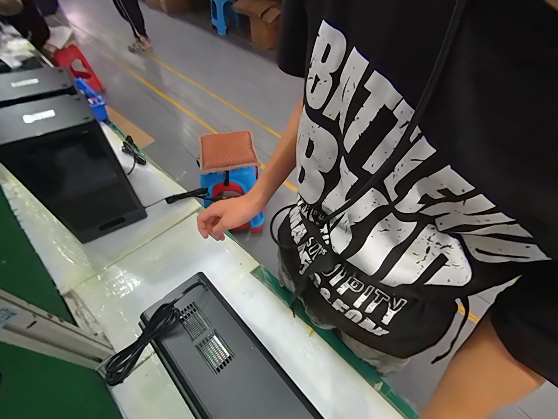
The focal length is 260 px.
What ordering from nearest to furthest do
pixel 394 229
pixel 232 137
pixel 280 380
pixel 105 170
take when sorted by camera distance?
pixel 394 229 → pixel 280 380 → pixel 105 170 → pixel 232 137

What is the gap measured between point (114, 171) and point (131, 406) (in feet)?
1.740

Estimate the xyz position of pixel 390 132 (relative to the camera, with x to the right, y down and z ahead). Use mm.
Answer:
(94, -65, 220)

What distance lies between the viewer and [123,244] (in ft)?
2.589

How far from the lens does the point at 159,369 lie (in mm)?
578

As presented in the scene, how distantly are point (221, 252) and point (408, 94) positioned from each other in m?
0.666

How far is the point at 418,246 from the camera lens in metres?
0.278

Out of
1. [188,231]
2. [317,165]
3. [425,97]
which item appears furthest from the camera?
[188,231]

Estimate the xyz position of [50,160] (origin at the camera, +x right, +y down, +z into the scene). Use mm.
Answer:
(-501, -106, 572)

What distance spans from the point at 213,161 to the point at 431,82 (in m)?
1.227

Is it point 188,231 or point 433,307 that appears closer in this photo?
point 433,307

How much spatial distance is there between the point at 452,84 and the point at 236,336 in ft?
1.511

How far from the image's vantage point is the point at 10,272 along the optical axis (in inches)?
29.40

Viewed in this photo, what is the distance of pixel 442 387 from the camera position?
0.382 m

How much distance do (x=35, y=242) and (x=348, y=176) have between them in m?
0.944

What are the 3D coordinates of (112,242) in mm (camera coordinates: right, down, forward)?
(-501, 100, 785)

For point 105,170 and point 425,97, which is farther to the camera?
point 105,170

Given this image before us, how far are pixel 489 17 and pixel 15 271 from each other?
1.112 meters

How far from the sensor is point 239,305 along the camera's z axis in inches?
26.50

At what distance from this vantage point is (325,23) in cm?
22.3

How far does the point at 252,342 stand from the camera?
0.455m

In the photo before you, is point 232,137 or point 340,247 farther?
point 232,137

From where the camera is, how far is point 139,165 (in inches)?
38.52
